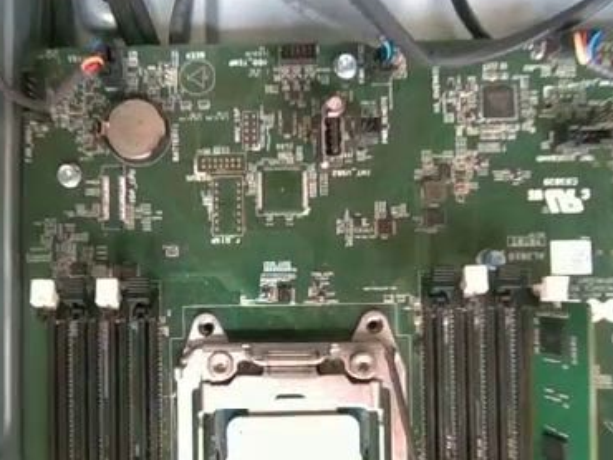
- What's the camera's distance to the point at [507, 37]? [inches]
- Depth: 8.8 in.
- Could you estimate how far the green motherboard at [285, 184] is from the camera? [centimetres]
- I'd say 22.3 cm.
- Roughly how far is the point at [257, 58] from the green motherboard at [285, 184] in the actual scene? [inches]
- The distance is about 1.7 in.
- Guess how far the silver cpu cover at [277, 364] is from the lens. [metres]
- I'd estimate 0.212 m.
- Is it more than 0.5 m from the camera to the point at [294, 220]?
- No
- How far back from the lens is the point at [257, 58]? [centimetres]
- Somewhere near 22.6 cm.
